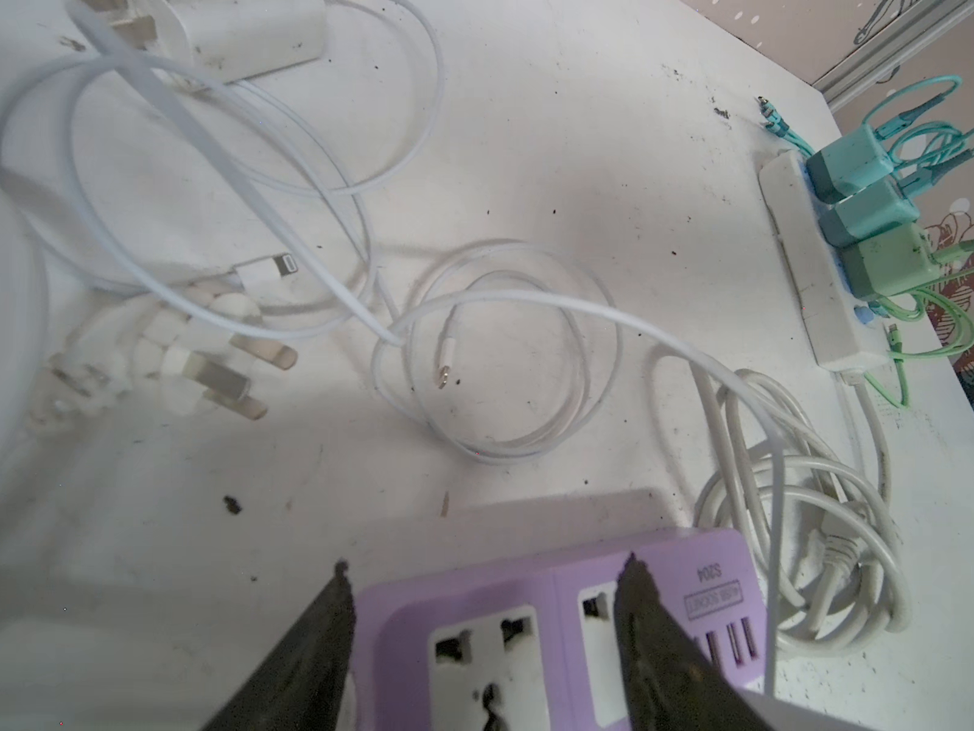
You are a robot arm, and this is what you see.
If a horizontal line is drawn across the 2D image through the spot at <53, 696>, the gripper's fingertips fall above it.
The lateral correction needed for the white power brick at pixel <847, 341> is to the right.
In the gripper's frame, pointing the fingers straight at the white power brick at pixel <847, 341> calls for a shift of 28.4 cm right and 4.3 cm down.
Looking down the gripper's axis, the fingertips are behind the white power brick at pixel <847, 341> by 22.1 cm.
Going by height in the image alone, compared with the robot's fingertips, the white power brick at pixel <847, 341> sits higher.
